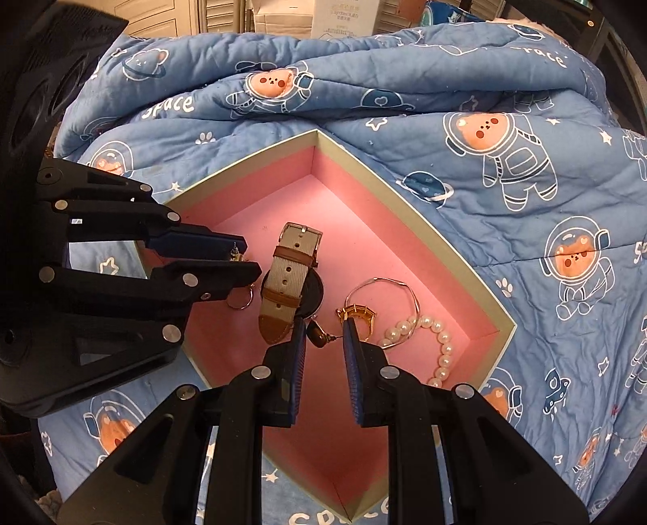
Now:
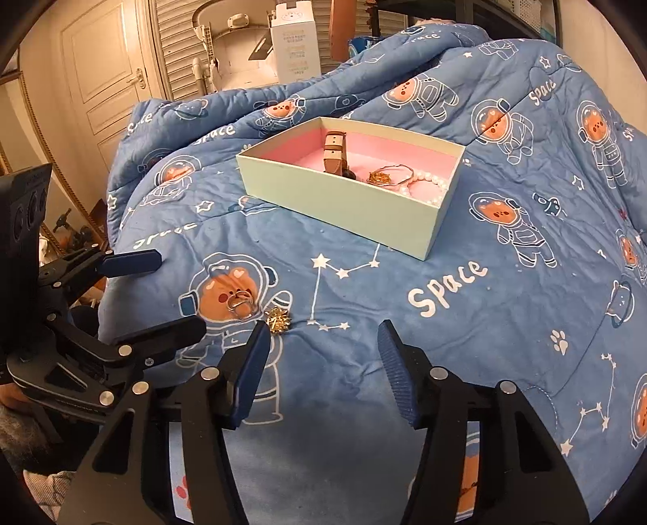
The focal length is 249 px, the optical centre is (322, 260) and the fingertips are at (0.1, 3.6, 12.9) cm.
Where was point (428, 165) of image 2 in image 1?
[447, 307]
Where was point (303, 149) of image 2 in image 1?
[272, 182]
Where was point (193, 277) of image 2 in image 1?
[92, 399]
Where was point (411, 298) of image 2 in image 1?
[292, 519]
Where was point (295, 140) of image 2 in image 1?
[262, 171]
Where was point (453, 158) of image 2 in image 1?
[490, 325]
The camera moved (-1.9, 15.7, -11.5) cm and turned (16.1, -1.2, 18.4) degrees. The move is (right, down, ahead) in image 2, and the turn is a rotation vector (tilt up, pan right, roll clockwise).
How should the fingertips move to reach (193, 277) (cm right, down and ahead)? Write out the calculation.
In image 1: (92, 399)
Lens distortion: too large to triangulate
Depth by eye ≈ 17.7 cm
Right of the camera ≈ -10.2 cm
Down from the camera ≈ 1.4 cm
From the fingertips = (right, down, depth) - fingertips = (-10.2, 1.4, 17.7) - (0.1, 3.6, 12.9) = (-10.3, -2.2, 4.8) cm
Between the fingers? no
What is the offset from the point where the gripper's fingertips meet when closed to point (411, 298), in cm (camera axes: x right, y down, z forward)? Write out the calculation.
In image 1: (292, 519)
Lens distortion: too large to triangulate
Depth by eye ≈ 15.6 cm
Right of the camera ≈ 5.8 cm
Down from the camera ≈ 2.5 cm
From the fingertips = (right, down, depth) - fingertips = (5.8, 2.5, 15.6) - (0.1, 3.6, 12.9) = (5.7, -1.1, 2.7) cm
Between the fingers? no
